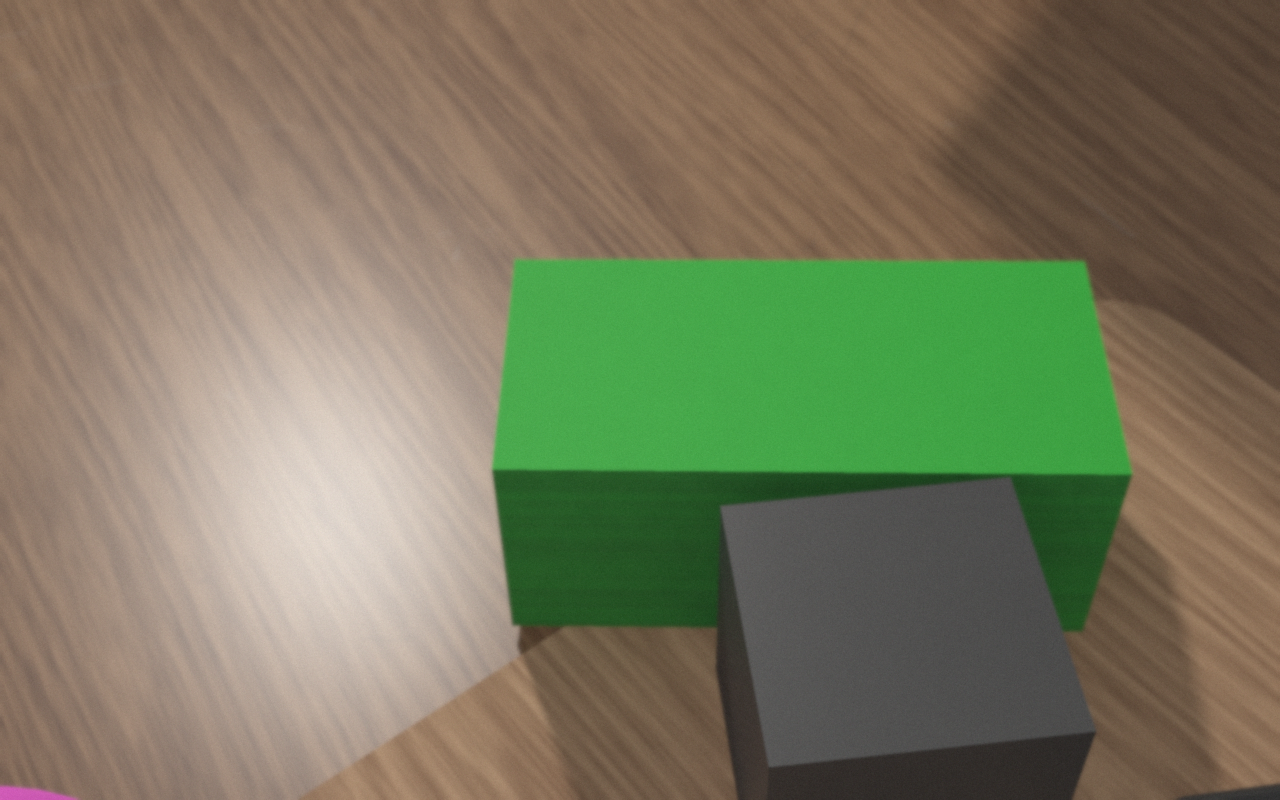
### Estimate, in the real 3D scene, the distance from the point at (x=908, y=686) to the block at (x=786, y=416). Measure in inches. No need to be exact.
2 inches

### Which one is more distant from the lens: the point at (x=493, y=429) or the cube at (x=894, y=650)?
the point at (x=493, y=429)

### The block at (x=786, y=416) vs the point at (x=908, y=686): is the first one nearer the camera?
no

